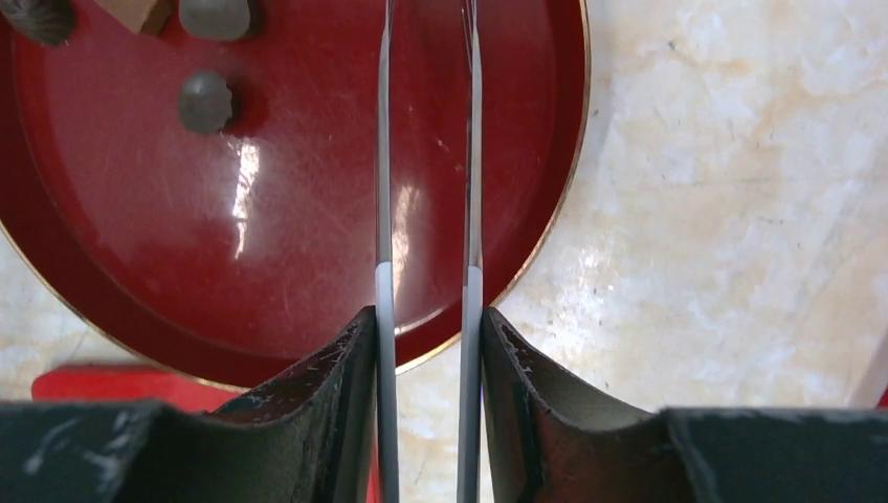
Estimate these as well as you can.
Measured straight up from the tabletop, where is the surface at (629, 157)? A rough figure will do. 0 inches
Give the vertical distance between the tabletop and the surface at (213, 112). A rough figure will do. 1 inch
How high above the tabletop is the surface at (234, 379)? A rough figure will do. 1 inch
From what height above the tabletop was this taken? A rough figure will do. 9 inches
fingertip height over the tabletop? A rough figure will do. 4 inches
